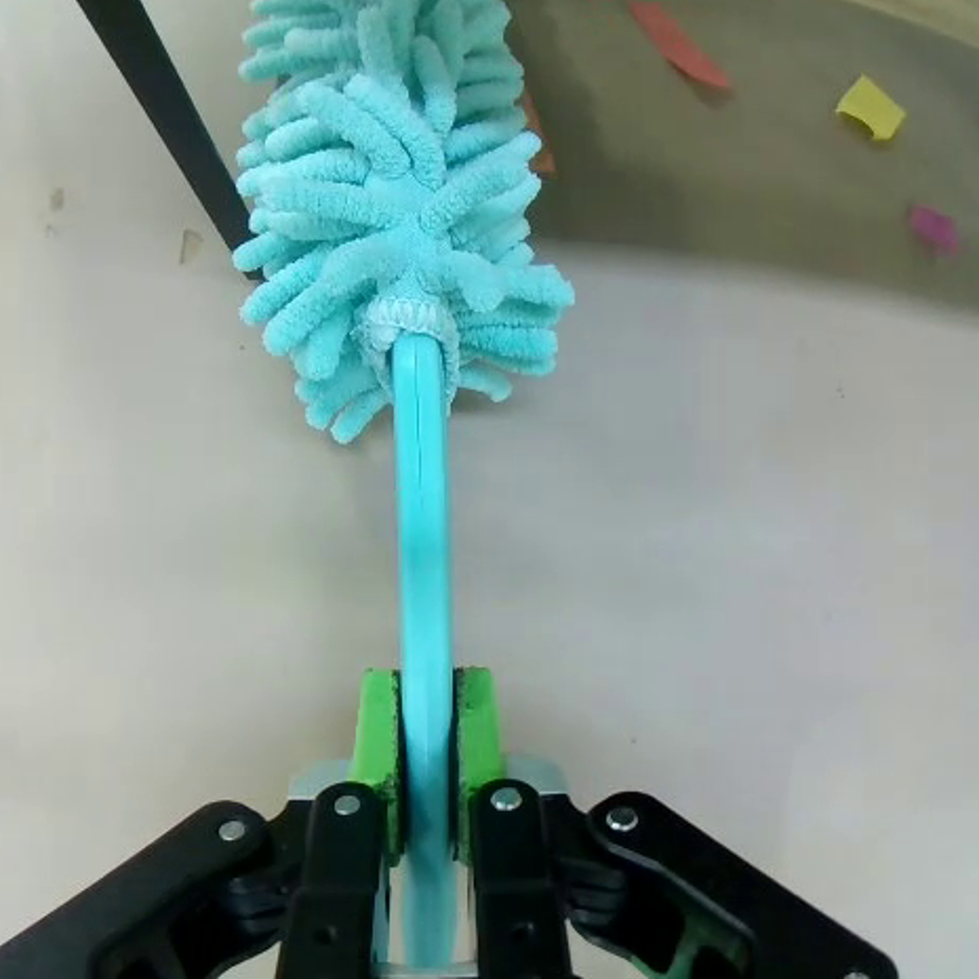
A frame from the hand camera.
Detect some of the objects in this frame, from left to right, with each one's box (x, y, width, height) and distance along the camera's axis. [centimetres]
1. red paper scrap: [627, 0, 106, 91]; 25.2 cm
2. yellow paper scrap: [836, 74, 69, 67]; 24.1 cm
3. red paper scrap: [910, 204, 50, 51]; 23.5 cm

